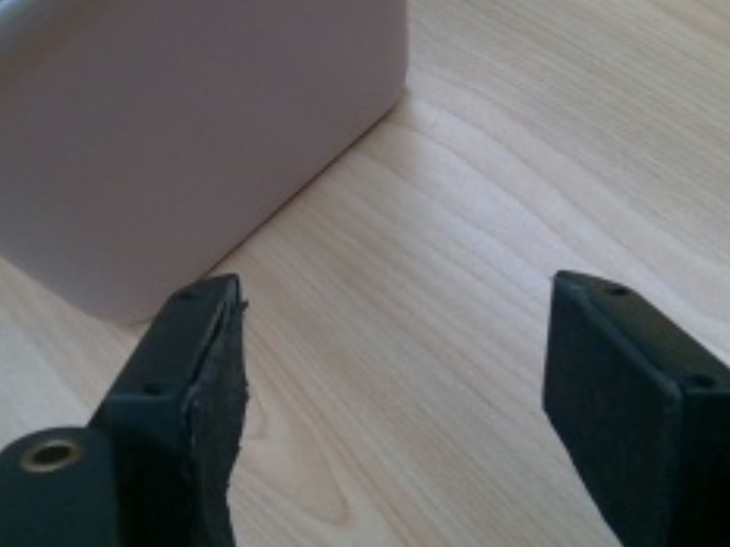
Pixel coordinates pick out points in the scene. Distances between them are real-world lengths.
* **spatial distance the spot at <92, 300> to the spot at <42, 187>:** 57 mm.
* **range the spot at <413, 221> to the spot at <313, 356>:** 59 mm.
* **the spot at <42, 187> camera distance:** 155 mm.
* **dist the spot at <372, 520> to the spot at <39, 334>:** 132 mm.
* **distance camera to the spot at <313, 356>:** 223 mm.
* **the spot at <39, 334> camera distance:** 235 mm.
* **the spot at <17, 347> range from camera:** 234 mm.
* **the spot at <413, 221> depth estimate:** 239 mm.
